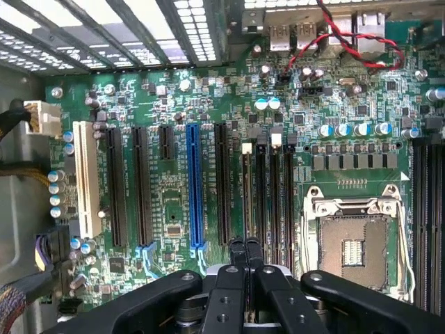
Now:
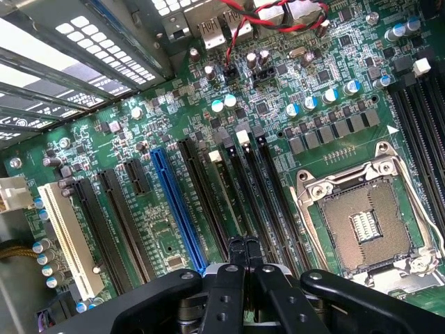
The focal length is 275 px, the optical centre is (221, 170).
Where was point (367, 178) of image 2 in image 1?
[368, 212]
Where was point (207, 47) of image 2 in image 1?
[271, 49]
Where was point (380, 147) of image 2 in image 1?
[389, 188]
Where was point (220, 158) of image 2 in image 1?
[250, 151]
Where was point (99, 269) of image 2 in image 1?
[104, 214]
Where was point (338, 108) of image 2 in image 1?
[364, 142]
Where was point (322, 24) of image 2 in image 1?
[377, 64]
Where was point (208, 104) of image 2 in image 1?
[252, 99]
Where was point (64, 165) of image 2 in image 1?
[101, 109]
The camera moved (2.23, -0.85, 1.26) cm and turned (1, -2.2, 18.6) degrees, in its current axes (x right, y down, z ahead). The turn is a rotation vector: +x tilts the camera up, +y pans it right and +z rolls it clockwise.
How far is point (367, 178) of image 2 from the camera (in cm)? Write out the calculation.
Match in image 1: (368, 212)
Lens distortion: small
Without the rotation = (368, 212) rotated by (-1, 2.2, -18.6) degrees = (389, 166)
Parallax in x = 389 − 367 = 22 px
Pixels from centre = 389 − 221 = 168 px
Depth = (focal length × move right − pixels from centre × move ahead) / parallax = (275 × 2.23 − 168 × 1.26) / 22 = (613.25 − 211.68) / 22 = 401.57 / 22 = 18.3 cm
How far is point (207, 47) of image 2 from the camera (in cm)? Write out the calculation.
Match in image 1: (271, 49)
Lens distortion: small
Without the rotation = (271, 49) rotated by (-1, 2.2, -18.6) degrees = (241, 43)
Parallax in x = 241 − 207 = 34 px
Pixels from centre = 241 − 221 = 20 px
Depth = (focal length × move right − pixels from centre × move ahead) / parallax = (275 × 2.23 − 20 × 1.26) / 34 = (613.25 − 25.2) / 34 = 588.05 / 34 = 17.3 cm
